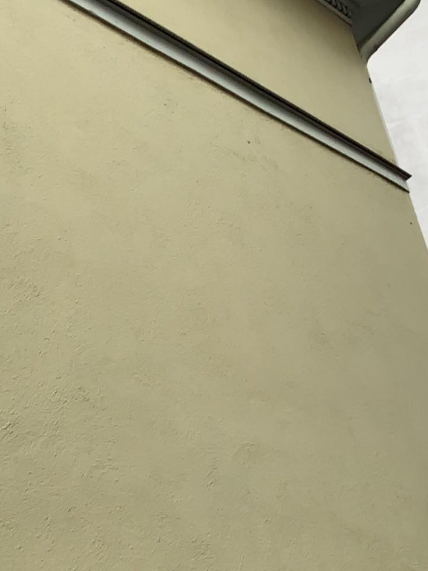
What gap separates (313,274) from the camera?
441 cm

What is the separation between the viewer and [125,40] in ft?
13.7

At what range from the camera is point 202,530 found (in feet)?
10.0

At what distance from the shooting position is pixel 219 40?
4.94 meters

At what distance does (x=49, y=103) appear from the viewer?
353cm

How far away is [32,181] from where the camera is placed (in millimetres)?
3243

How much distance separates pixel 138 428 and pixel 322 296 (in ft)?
5.19

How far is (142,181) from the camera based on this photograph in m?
3.75

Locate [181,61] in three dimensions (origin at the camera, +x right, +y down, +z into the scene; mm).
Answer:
(-159, -1080, 4463)

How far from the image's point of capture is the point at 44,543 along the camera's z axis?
2.56 meters

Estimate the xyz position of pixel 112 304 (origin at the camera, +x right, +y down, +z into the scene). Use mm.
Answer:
(-361, 69, 3253)

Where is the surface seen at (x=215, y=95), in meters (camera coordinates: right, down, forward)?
(0.01, -0.94, 4.56)

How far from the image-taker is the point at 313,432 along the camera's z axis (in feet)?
12.4
